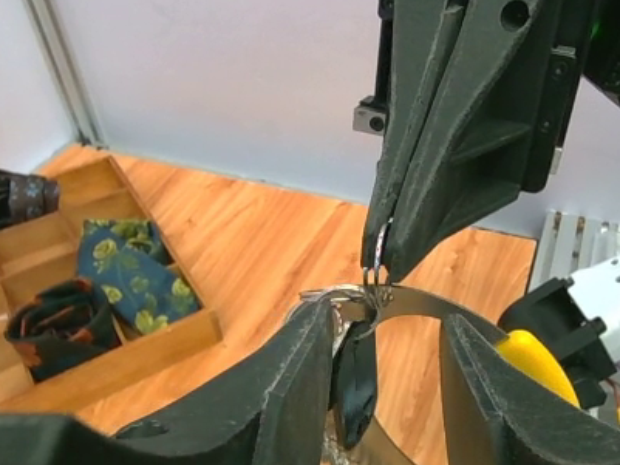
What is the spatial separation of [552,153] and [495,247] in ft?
1.762

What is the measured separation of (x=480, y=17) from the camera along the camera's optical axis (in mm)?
167

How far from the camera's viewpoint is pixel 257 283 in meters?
0.707

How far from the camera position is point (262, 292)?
695 mm

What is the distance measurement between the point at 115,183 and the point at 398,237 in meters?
0.736

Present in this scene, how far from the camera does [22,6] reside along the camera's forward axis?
2.890ft

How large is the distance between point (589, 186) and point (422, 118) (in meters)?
0.637

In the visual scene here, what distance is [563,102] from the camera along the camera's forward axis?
0.196m

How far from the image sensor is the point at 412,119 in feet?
0.546

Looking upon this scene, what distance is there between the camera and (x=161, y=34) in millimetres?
850

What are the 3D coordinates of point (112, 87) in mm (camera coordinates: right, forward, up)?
(-292, 947, 216)

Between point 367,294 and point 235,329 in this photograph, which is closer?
point 367,294

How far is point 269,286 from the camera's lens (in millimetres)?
701

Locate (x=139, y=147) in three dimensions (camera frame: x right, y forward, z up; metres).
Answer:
(-0.267, 1.003, 0.135)

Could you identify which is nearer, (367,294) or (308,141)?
(367,294)

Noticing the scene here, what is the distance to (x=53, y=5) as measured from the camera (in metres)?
0.893

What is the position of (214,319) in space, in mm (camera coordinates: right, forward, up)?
(-95, 624, -88)

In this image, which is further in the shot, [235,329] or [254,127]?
[254,127]

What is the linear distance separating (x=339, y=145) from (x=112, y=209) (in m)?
0.304

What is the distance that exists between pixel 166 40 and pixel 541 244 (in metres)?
0.567

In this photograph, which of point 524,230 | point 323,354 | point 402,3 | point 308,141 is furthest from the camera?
point 308,141

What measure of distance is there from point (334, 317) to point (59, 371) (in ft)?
1.632

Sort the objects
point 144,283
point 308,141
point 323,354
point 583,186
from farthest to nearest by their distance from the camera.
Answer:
point 308,141 > point 583,186 > point 144,283 > point 323,354
